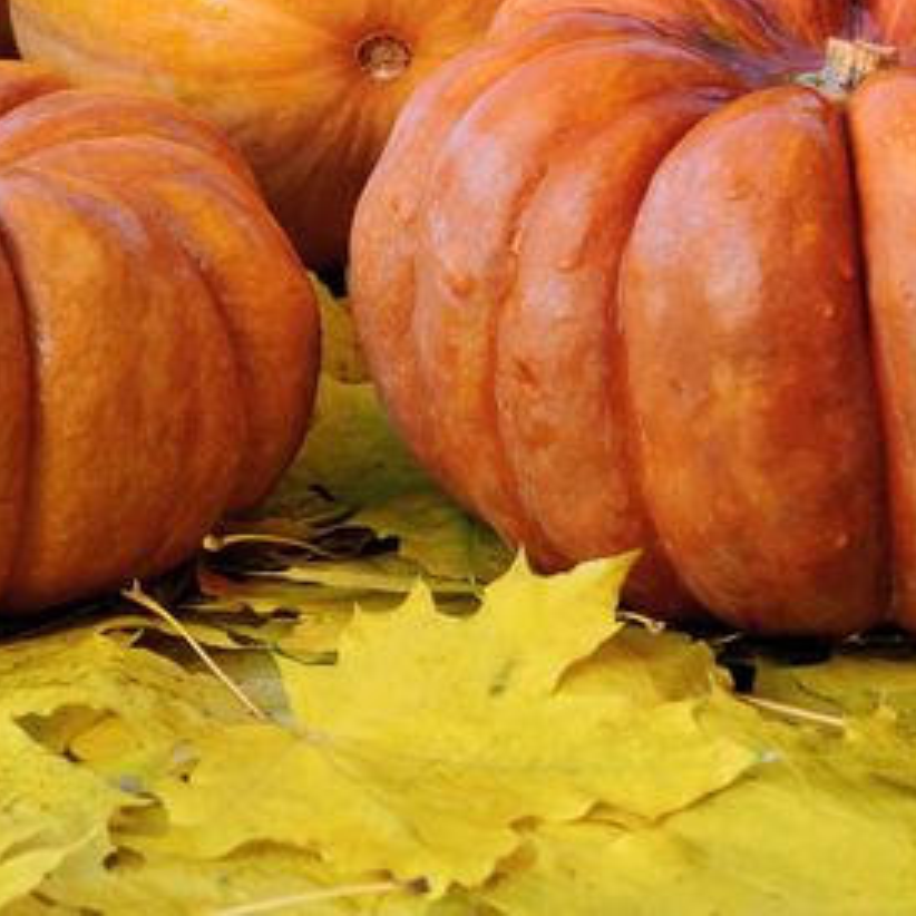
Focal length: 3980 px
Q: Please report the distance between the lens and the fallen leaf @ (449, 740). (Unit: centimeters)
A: About 102.8 cm
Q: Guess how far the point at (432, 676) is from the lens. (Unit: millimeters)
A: About 1049 mm
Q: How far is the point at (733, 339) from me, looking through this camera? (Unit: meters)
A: About 1.083 m
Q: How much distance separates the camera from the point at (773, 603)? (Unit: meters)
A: About 1.114 m
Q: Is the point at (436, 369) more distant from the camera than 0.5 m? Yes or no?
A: Yes
